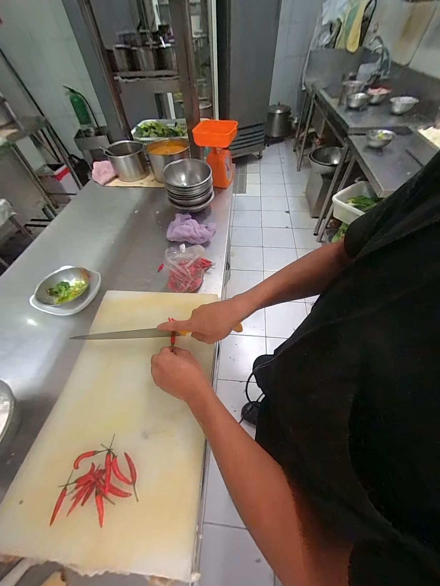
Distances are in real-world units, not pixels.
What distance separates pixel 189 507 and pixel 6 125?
7.952 ft

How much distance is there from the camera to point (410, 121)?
1.46 metres

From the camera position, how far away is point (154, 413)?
1.295 feet

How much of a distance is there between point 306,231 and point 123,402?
2.19m

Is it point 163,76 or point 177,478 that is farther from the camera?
point 163,76

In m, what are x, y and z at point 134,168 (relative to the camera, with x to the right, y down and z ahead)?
(-0.389, -0.566, 0.951)

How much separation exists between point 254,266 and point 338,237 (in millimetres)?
697

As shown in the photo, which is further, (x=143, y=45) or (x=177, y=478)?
(x=143, y=45)

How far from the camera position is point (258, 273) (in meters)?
1.79

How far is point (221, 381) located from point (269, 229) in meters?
1.57

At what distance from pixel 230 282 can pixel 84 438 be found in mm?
1458

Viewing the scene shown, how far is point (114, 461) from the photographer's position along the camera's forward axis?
34.6 centimetres

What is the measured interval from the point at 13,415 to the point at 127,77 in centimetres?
120.0

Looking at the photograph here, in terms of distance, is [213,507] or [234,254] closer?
[213,507]

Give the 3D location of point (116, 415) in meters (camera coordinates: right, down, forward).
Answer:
(-0.191, 0.226, 0.387)

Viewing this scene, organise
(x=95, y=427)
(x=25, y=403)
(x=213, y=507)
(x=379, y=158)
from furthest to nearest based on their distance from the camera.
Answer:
(x=379, y=158), (x=213, y=507), (x=25, y=403), (x=95, y=427)

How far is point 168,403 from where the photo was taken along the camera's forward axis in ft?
1.33

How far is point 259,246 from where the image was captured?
6.731 feet

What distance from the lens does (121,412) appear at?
391 mm

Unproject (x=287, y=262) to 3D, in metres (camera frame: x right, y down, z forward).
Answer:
(0.637, -0.285, 1.978)

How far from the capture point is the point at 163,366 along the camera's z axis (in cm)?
36.6

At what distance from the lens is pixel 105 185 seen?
976 mm

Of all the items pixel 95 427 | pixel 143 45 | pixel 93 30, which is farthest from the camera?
pixel 143 45
